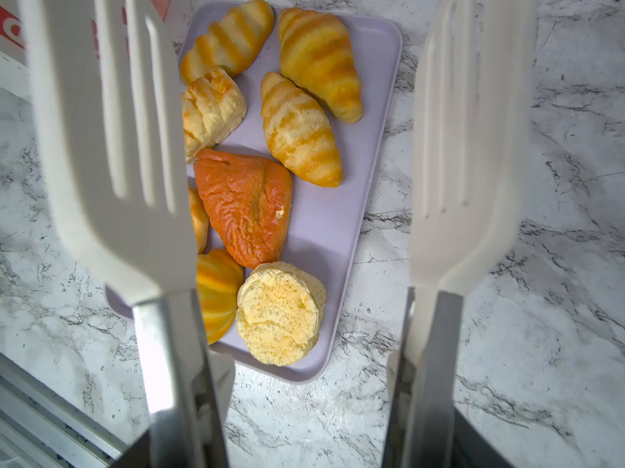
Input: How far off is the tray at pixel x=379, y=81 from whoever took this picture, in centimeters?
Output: Depth: 28.9 centimeters.
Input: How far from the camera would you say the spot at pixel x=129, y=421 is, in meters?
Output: It's roughly 0.295 meters from the lens.
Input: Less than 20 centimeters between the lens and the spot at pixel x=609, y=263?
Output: No.
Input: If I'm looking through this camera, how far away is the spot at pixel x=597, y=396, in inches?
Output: About 9.1 inches from the camera.
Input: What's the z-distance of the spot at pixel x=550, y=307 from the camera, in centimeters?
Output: It's roughly 24.4 centimeters from the lens.
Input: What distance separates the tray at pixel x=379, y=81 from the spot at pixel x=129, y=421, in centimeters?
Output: Around 44.8 centimeters, point to point.
